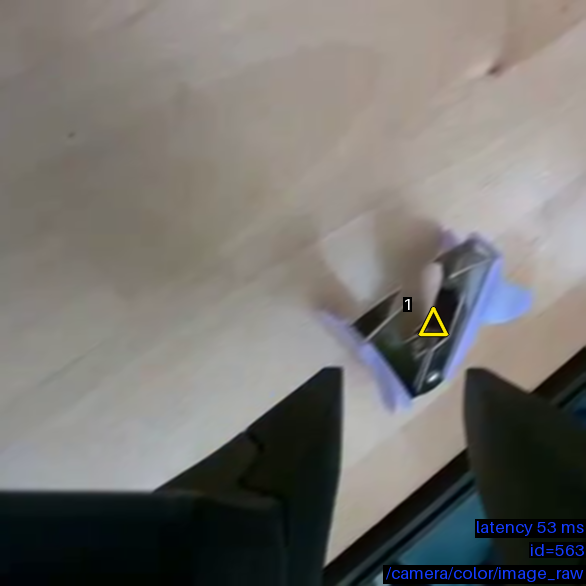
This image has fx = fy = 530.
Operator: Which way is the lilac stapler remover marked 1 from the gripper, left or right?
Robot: Right
